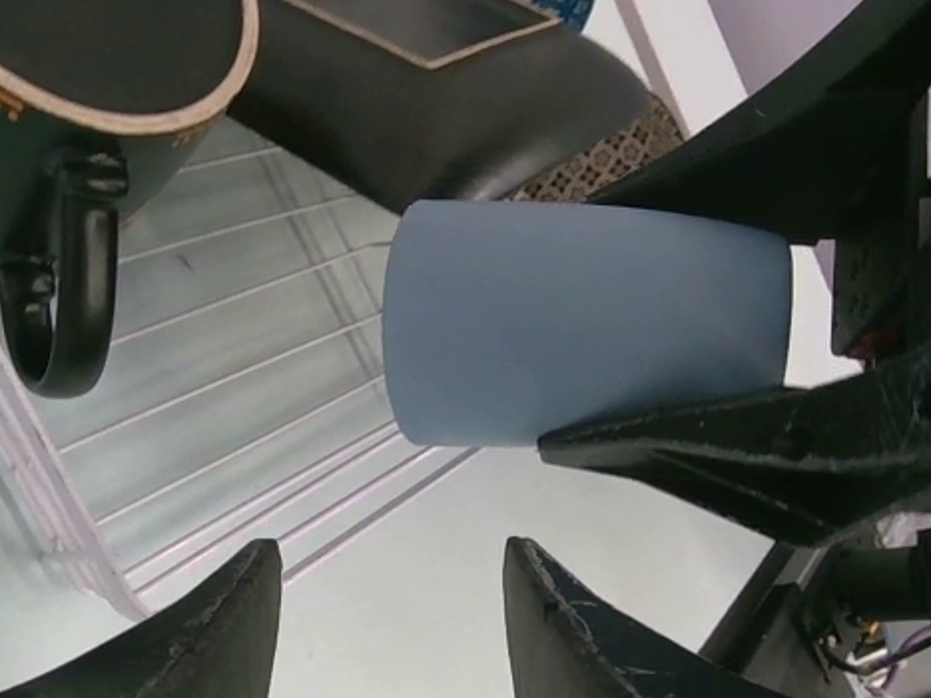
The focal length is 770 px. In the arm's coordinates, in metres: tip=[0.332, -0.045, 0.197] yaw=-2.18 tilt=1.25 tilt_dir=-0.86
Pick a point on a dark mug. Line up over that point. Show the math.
Dark mug: at (40, 106)
Where the gripper would land: (104, 618)
Offset right in the picture ≈ -0.061 m
Offset up in the picture ≈ 0.119 m
Picture right, in the arm's axes = (cos(yaw), sin(yaw)) = (cos(-2.18), sin(-2.18)) = (-0.572, -0.820)
Picture up, in the arm's axes = (-sin(yaw), cos(yaw)) = (0.820, -0.572)
Move = offset right * picture right + offset up * picture up = -0.061 * (-0.572, -0.820) + 0.119 * (0.820, -0.572) = (0.132, -0.018) m
Target = tip + move = (0.332, -0.045) + (0.132, -0.018) = (0.464, -0.063) m
Distance to move = sqrt(0.132^2 + (-0.018)^2) = 0.133 m
Already lined up (within 0.02 m)? 0.133 >= 0.02, so no
